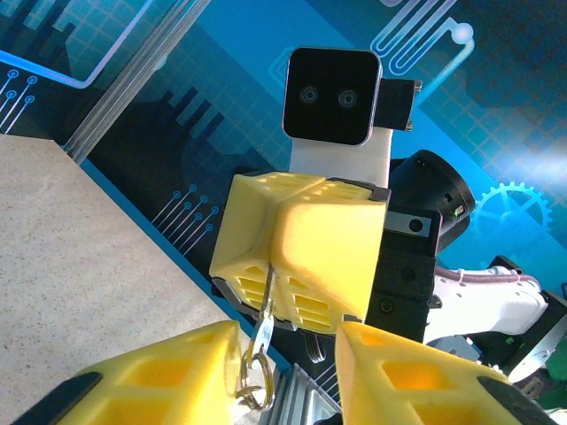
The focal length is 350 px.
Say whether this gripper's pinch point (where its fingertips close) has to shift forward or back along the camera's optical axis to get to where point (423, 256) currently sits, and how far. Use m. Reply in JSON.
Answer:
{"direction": "forward", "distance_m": 0.057}

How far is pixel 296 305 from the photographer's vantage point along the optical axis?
103 mm

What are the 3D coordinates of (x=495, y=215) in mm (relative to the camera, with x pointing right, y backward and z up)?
(445, -717, -7)

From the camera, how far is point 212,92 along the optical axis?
2.567 feet

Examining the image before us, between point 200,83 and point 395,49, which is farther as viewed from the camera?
point 200,83

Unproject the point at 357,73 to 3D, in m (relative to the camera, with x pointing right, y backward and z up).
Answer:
(0.033, -0.152, 0.062)

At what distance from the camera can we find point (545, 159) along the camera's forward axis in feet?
2.266

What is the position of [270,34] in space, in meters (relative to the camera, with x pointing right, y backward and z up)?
(-0.028, -0.750, 0.389)

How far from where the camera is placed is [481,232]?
2.374 feet

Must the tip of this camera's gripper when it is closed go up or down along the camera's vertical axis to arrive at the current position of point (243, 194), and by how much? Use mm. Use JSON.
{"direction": "up", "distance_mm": 39}

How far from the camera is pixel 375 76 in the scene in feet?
0.493

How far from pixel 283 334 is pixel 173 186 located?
43.5 cm

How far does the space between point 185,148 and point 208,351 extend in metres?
0.783

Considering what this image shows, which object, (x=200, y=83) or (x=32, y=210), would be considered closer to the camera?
(x=32, y=210)

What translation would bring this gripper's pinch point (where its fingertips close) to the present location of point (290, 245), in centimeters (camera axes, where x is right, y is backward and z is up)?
(0.0, 1.0, 2.6)

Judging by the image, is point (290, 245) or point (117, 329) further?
point (117, 329)

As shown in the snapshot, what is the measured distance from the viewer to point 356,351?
7.3cm

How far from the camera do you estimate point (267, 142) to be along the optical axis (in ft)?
2.540

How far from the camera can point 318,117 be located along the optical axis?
0.529 feet

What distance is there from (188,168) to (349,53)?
70.5 centimetres

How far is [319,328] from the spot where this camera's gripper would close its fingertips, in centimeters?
2.5

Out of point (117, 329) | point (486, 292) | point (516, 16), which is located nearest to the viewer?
point (486, 292)

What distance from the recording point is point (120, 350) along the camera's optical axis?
0.476 meters

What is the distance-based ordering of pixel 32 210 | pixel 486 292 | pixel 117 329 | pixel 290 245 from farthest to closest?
1. pixel 32 210
2. pixel 117 329
3. pixel 486 292
4. pixel 290 245

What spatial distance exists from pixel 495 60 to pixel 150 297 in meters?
0.807

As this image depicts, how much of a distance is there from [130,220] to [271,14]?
54.6 cm

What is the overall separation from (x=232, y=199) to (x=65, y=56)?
718 mm
